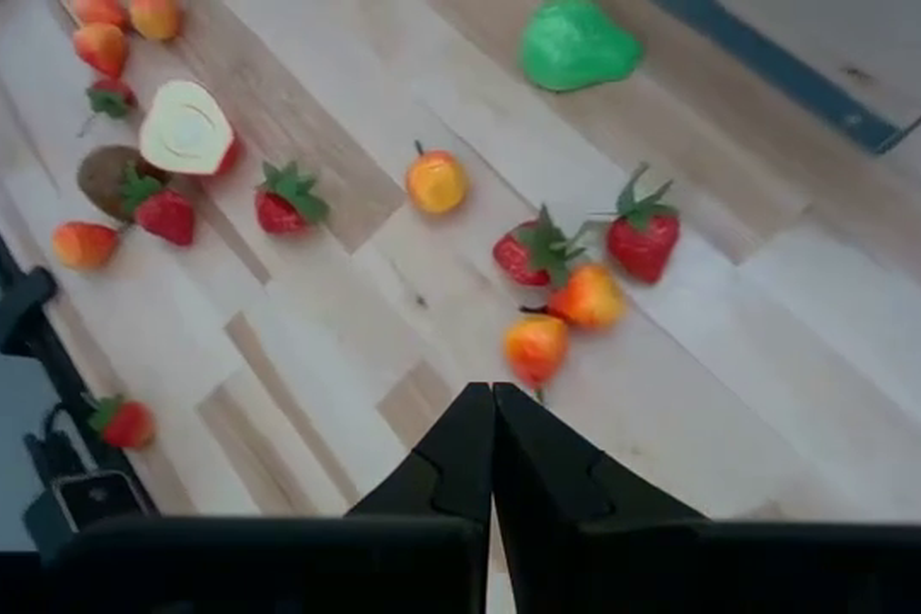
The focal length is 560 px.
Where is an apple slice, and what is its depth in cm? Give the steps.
Position in the image: (186, 133)
Edge pixels: (149, 113), (236, 152)
Span in the image = √((236 − 149)² + (152 − 113)²) = 95 px
Real span ≈ 5.5 cm
Depth = focal length × real span ÷ span in the image = 560 × 5.5 ÷ 95 = 32.4 cm
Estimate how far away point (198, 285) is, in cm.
34.2
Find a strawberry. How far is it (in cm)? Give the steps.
Position in the image: (292, 210)
Edge pixels: (292, 162), (292, 232)
Span in the image = 232 − 162 = 70 px
Real span ≈ 3.8 cm
Depth = focal length × real span ÷ span in the image = 560 × 3.8 ÷ 70 = 30.4 cm
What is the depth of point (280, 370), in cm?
31.5
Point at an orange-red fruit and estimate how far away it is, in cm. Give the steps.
Position in the image: (534, 343)
Edge pixels: (513, 369), (561, 321)
Span in the image = √((561 − 513)² + (369 − 321)²) = 68 px
Real span ≈ 3.1 cm
Depth = focal length × real span ÷ span in the image = 560 × 3.1 ÷ 68 = 25.5 cm
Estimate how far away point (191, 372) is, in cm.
33.2
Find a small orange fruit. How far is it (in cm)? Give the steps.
Position in the image: (435, 179)
Edge pixels: (428, 212), (445, 151)
Span in the image = √((445 − 428)² + (212 − 151)²) = 63 px
Real span ≈ 3.2 cm
Depth = focal length × real span ÷ span in the image = 560 × 3.2 ÷ 63 = 28.4 cm
